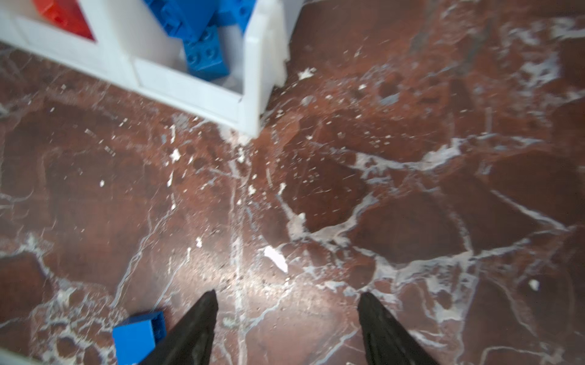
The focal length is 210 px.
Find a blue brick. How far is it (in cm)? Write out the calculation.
Location: (208, 67)
Endpoints: (186, 59), (221, 50)
Span in the image = sqrt((221 - 186)**2 + (59 - 50)**2) = 36 px
Physical span ~ 3.1 cm
Distance from the camera = focal length * physical span / span in the image = 210 * 3.1 / 36 = 18.1 cm
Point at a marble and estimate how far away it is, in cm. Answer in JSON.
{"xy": [407, 178], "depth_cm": 17.4}
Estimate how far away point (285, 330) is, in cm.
18.0
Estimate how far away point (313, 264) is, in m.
0.180
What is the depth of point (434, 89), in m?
0.175
